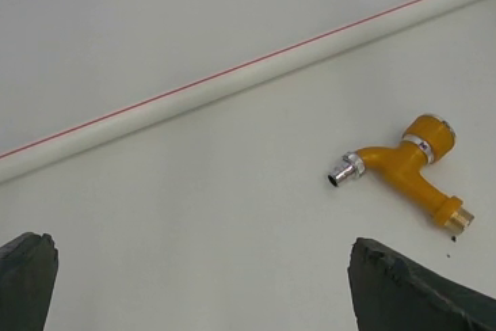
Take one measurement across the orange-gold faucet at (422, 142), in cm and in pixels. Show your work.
True size ≈ 7.1 cm
Edge pixels: (402, 192), (433, 115)
Apparent size = √((433 − 402)² + (192 − 115)²) = 83 px
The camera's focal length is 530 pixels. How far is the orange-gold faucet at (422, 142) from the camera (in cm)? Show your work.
Depth = focal length × true size / apparent size = 530 × 7.1 / 83 = 45.3 cm
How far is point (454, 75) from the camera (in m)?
0.515
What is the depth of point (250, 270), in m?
0.415
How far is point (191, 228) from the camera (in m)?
0.438
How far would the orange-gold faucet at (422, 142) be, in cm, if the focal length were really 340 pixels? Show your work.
Depth = focal length × true size / apparent size = 340 × 7.1 / 83 = 29.1 cm
